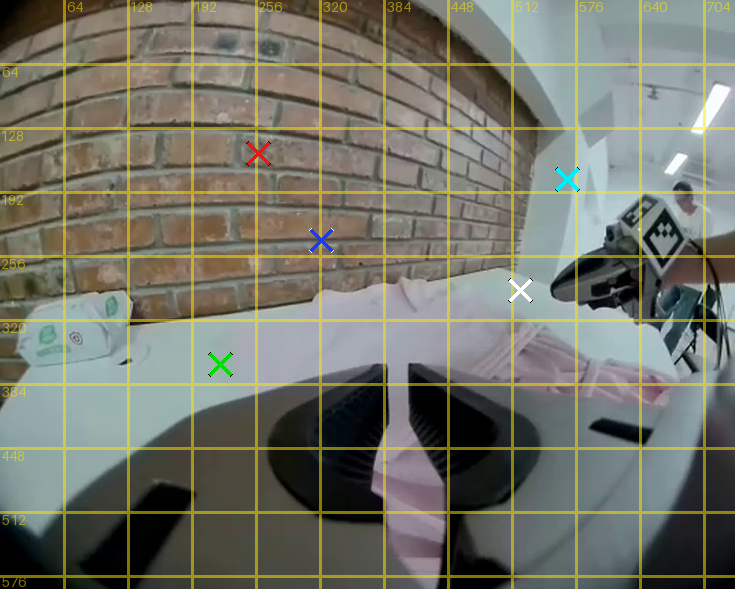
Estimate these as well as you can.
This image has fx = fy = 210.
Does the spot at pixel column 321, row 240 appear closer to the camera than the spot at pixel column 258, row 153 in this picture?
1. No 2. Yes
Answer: 1.
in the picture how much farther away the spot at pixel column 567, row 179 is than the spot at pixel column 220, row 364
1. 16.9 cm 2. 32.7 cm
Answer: 2.
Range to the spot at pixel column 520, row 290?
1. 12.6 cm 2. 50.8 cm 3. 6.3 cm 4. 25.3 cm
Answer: 2.
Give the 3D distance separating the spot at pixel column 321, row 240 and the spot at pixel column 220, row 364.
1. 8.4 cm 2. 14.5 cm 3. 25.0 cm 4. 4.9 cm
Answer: 3.
